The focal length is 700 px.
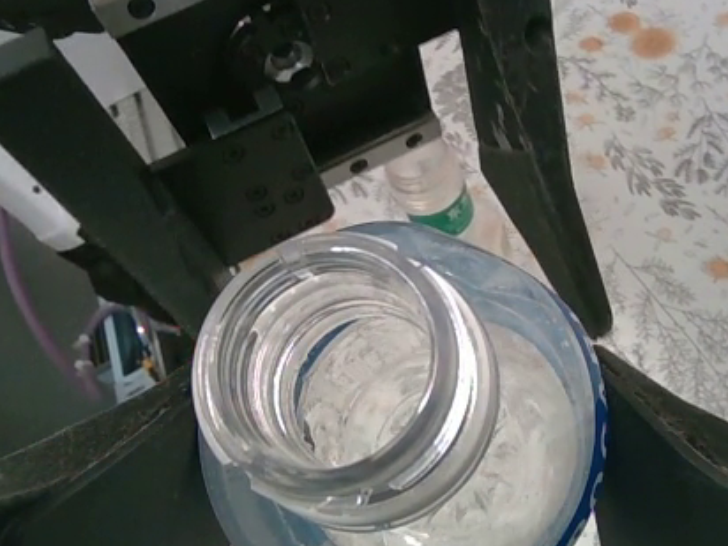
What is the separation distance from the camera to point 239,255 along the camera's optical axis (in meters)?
0.222

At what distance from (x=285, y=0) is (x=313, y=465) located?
12.6cm

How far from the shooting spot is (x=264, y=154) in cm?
19.8

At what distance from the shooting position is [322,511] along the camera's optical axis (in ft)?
0.308

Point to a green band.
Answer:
(446, 218)

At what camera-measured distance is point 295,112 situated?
20.4 cm

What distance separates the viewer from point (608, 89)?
603 millimetres

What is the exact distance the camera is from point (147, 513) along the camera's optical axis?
8.8 centimetres

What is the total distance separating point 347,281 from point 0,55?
0.093 metres

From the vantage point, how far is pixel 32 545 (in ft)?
0.206

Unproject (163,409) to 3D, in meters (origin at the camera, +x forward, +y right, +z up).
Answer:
(0.104, -0.029, -0.020)

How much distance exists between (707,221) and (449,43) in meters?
0.321

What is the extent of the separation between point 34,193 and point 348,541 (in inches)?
16.97

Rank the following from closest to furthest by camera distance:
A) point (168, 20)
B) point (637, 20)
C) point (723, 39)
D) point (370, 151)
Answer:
point (168, 20), point (370, 151), point (723, 39), point (637, 20)

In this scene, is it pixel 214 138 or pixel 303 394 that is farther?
pixel 214 138

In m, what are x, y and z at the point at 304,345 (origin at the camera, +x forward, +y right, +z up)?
(0.109, -0.009, -0.011)

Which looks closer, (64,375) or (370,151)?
(370,151)

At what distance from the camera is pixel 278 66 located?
0.189 m
